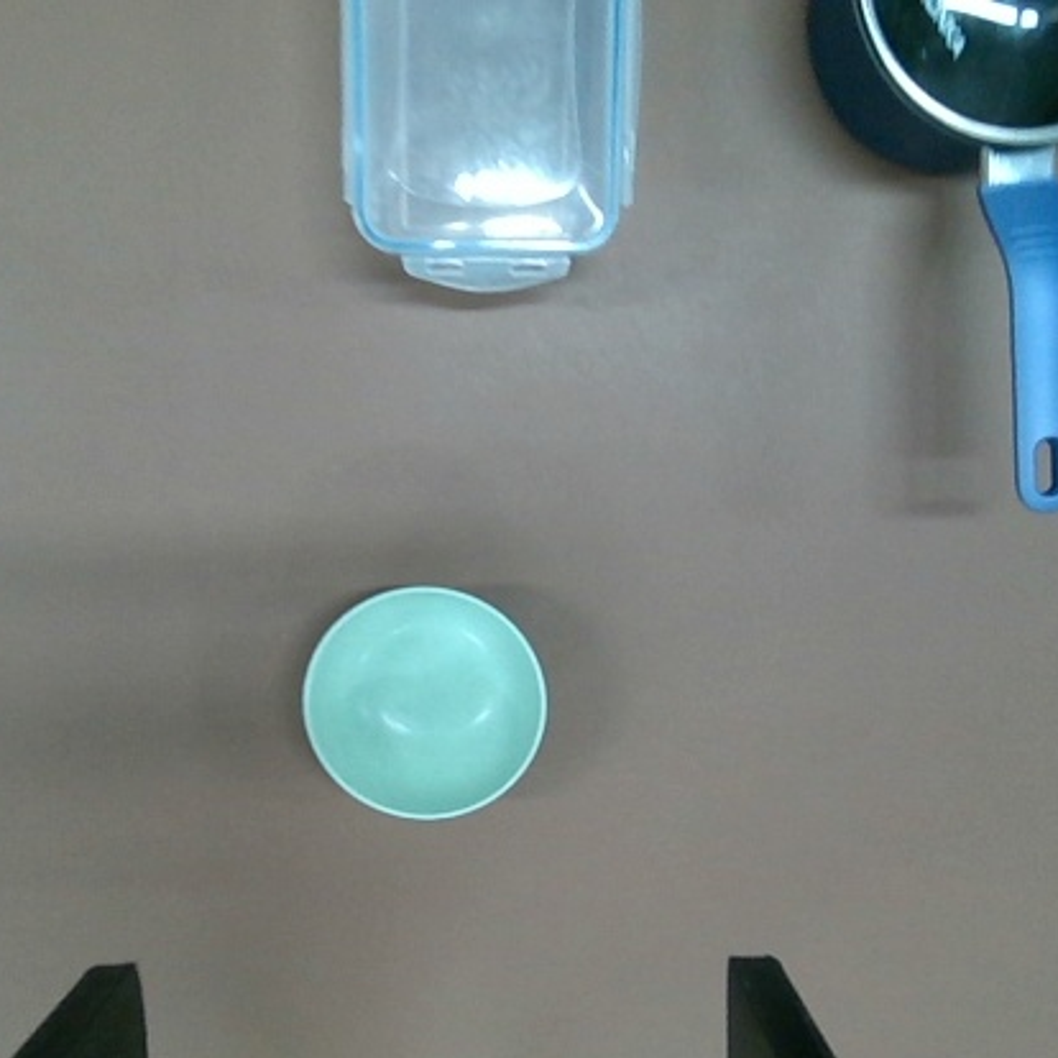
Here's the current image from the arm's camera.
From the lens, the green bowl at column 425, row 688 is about 58.4 centimeters away.
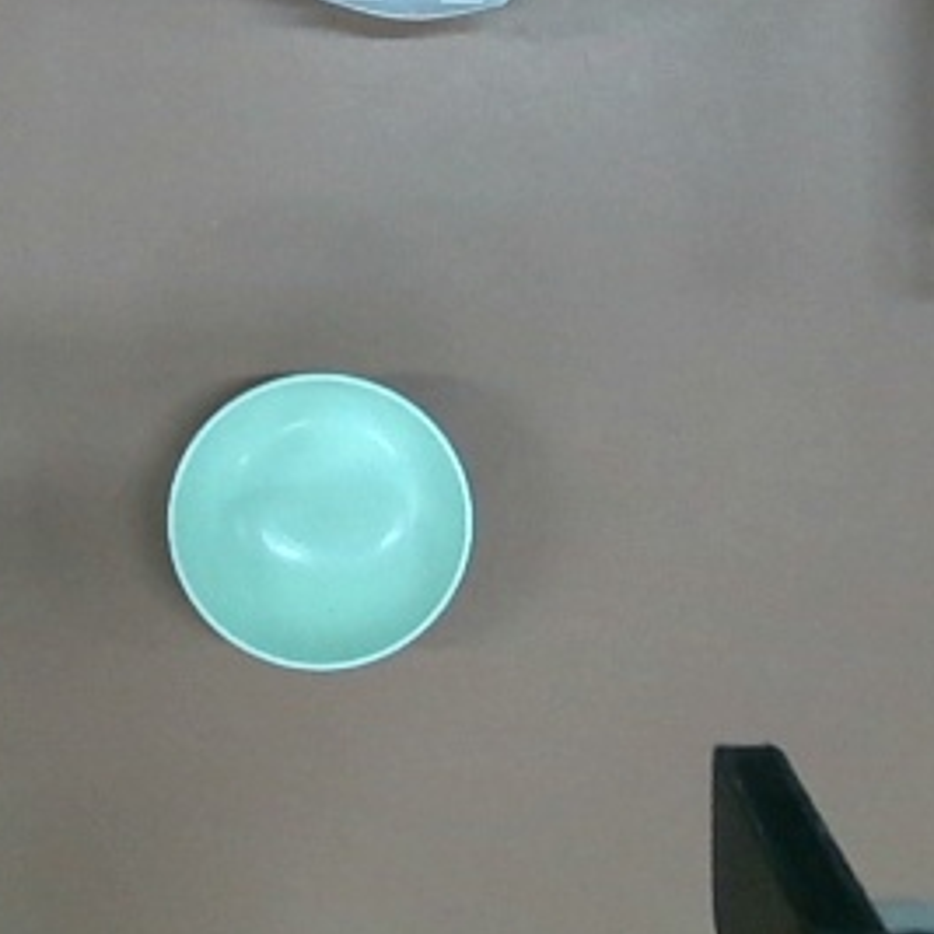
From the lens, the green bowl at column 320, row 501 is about 63.5 centimeters away.
